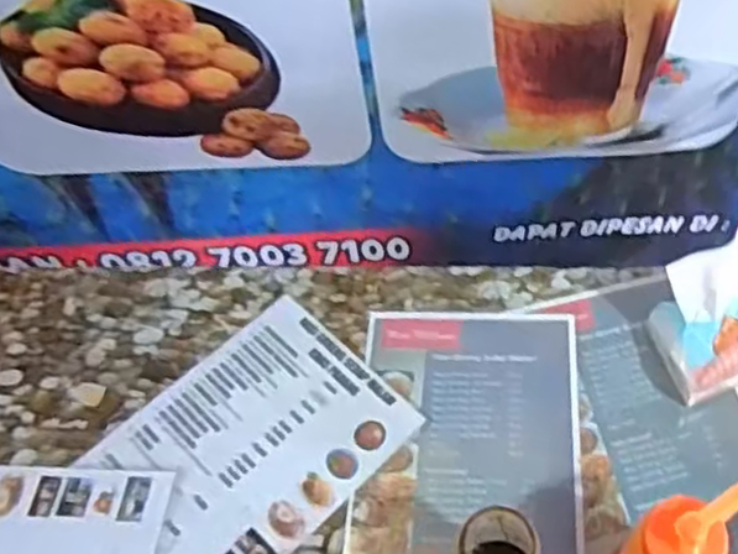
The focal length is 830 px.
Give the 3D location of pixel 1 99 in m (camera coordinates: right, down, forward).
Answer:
(-0.511, -0.258, 1.312)

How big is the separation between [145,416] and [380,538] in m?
0.26

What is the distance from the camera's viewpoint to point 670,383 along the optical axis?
80.4 centimetres

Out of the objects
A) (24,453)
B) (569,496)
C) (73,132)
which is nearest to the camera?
(569,496)

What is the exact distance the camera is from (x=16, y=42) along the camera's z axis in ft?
3.83

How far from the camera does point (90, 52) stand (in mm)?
1167

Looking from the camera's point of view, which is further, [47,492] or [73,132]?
[73,132]

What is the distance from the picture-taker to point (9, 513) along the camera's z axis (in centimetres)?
83.2

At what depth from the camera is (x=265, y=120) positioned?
4.153 ft

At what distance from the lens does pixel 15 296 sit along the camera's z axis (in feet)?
3.15

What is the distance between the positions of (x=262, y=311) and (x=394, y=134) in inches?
18.33

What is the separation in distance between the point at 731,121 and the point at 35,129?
3.484ft

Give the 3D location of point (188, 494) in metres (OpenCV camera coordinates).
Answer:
(-0.157, 0.197, 0.817)

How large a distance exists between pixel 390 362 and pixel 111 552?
29.2cm

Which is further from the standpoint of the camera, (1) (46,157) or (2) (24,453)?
(1) (46,157)

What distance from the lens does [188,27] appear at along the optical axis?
3.688 feet

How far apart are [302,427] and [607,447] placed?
11.67 inches

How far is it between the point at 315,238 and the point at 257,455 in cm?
71.5

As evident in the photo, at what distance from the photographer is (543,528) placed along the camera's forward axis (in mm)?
757

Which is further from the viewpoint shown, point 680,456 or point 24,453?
point 24,453

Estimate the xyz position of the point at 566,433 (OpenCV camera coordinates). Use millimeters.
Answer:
(194, 153, 796)

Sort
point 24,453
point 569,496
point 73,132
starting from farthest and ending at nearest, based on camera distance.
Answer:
1. point 73,132
2. point 24,453
3. point 569,496

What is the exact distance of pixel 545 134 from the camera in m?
1.26
